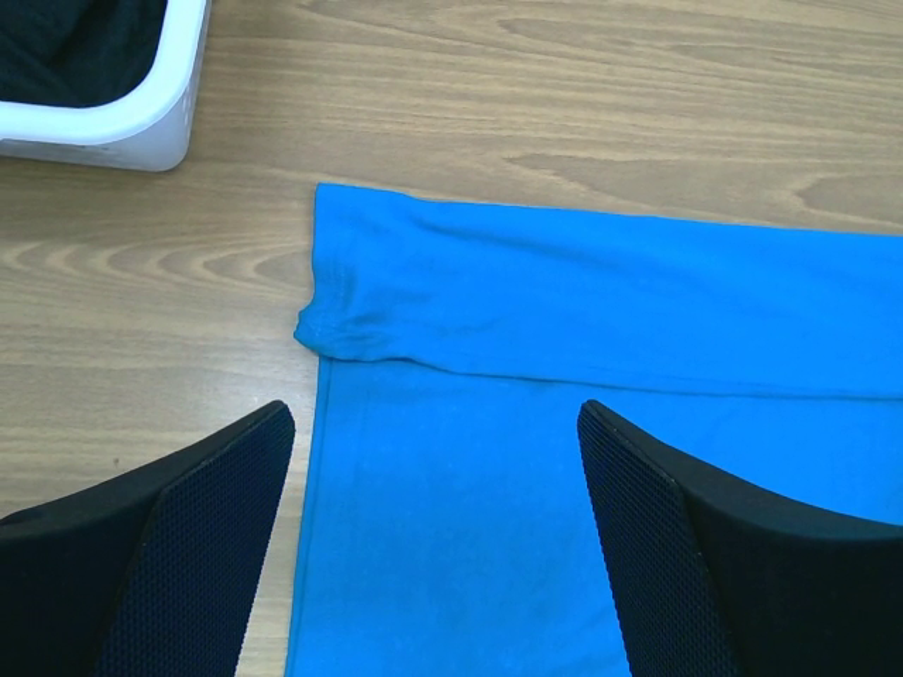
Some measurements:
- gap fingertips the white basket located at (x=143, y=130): 6.2 in
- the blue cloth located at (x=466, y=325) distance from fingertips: 6.4 in
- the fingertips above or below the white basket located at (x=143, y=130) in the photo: below
